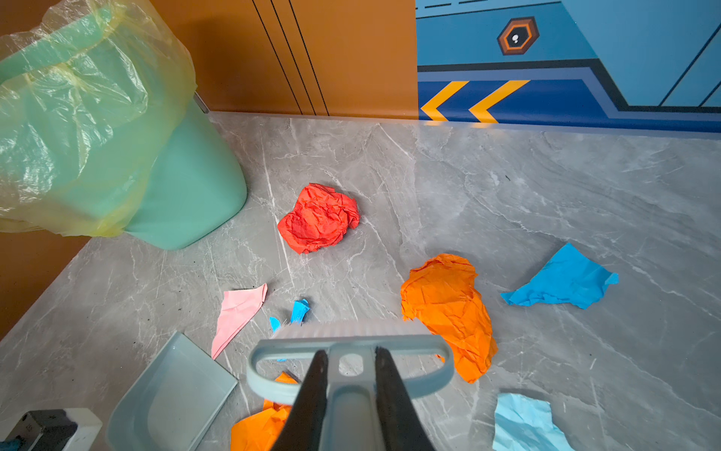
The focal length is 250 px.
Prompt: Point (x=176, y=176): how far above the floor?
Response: 4.8 inches

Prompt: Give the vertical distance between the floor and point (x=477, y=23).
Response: 5.0 inches

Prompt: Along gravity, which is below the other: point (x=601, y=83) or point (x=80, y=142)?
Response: point (x=601, y=83)

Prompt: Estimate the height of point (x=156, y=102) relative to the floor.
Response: 8.1 inches

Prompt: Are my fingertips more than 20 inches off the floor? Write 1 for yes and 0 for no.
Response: 0

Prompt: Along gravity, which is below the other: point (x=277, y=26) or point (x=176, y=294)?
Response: point (x=176, y=294)

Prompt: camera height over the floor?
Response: 12.3 inches

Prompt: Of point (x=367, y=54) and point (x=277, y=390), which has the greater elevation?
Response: point (x=277, y=390)

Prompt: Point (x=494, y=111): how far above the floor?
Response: 0.0 inches

